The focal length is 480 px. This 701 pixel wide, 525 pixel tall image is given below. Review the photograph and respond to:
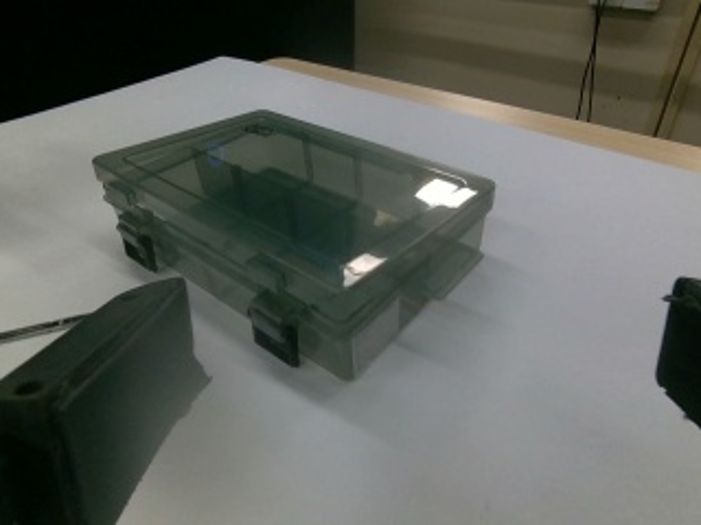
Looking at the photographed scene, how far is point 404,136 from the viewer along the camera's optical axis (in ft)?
1.393

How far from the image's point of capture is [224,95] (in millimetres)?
532

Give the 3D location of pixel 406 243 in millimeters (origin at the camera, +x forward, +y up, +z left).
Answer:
(212, 8, -25)

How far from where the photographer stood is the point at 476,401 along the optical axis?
206mm

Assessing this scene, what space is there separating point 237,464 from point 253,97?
426 mm

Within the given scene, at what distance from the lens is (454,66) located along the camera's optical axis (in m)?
1.544

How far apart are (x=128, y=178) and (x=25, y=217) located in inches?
5.65

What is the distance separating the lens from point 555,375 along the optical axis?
0.213 meters

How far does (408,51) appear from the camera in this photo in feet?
5.270

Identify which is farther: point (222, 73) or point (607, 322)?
point (222, 73)

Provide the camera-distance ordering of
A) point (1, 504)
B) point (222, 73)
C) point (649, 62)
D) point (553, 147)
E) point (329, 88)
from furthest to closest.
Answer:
point (649, 62) > point (222, 73) > point (329, 88) > point (553, 147) > point (1, 504)

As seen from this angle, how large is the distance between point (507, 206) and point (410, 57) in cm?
145.3

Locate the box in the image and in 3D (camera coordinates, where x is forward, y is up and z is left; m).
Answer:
(301,230), at (0.290, 0.019, 0.029)

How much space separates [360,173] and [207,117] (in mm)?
237

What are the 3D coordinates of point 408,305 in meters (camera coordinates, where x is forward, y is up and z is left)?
(0.231, -0.021, -0.029)

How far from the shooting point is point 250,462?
0.192 metres

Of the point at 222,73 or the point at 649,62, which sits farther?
the point at 649,62

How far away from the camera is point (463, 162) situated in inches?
14.93
